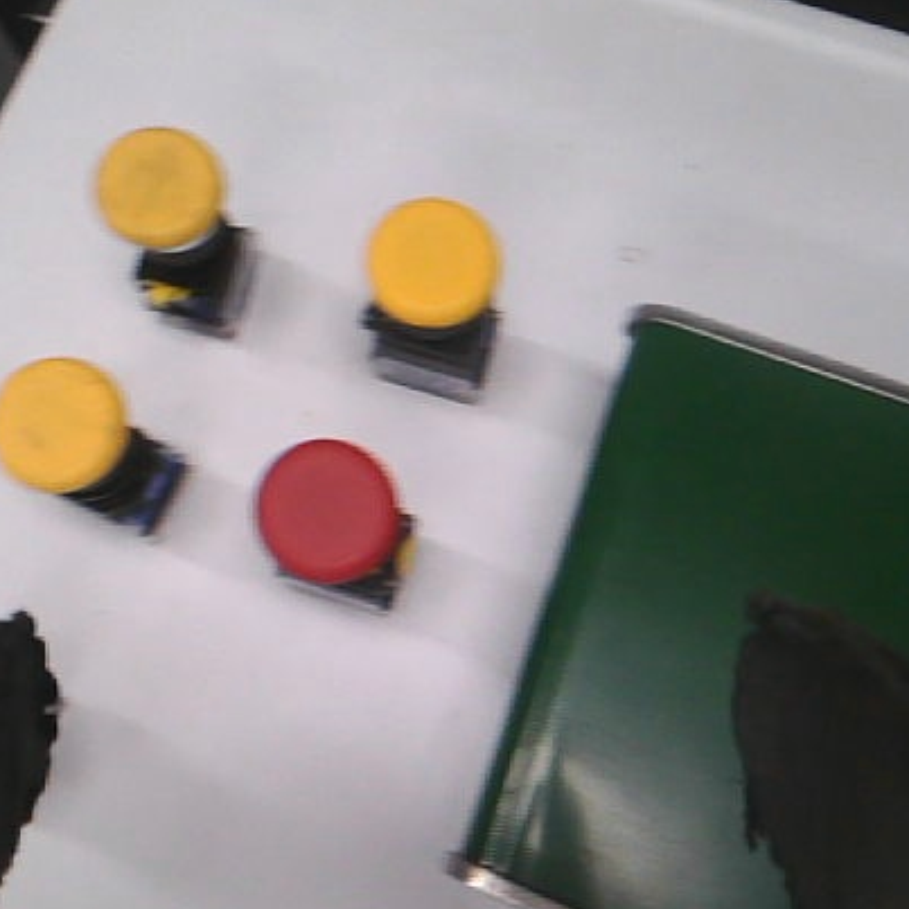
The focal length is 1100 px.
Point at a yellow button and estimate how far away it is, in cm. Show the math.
Location: (429, 253)
Edges: (368, 263), (499, 263)
Size in the image = 499 - 368 = 131 px
Actual size ≈ 3.6 cm
Distance = focal length * actual size / size in the image = 1100 * 3.6 / 131 = 30.2 cm
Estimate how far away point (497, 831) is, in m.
0.265
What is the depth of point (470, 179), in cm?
39.3
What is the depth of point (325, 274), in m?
0.385
